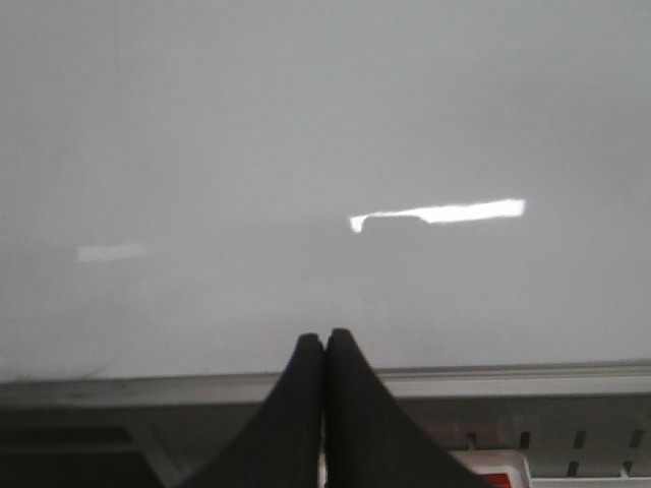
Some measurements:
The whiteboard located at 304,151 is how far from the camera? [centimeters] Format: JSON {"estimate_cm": 30.0}
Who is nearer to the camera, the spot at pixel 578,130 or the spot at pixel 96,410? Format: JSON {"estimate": "spot at pixel 578,130"}
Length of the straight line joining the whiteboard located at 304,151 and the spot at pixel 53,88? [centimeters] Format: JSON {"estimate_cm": 17.0}
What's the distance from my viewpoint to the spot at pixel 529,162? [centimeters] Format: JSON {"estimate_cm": 28.0}
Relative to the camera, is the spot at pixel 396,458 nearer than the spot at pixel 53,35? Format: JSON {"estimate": true}
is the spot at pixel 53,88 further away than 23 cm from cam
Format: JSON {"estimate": true}
